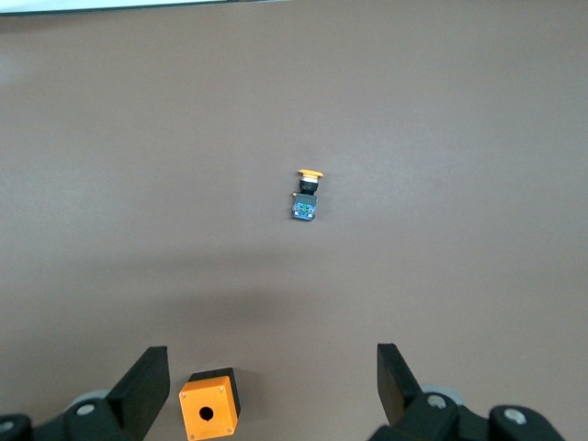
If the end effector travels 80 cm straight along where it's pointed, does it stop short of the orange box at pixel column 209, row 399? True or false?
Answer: false
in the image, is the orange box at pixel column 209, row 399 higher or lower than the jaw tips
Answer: lower
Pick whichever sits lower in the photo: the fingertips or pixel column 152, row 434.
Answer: pixel column 152, row 434
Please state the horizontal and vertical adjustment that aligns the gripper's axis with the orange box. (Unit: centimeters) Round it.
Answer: left: 12 cm; down: 25 cm
